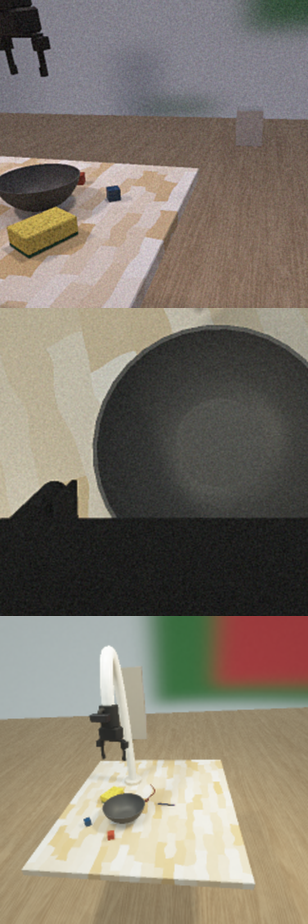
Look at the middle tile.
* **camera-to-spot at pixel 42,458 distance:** 43.6 cm.
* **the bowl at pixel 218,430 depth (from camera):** 40.8 cm.
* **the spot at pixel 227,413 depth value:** 40.5 cm.
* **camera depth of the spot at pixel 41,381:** 42.8 cm.
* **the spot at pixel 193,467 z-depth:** 41.5 cm.
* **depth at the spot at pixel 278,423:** 39.6 cm.
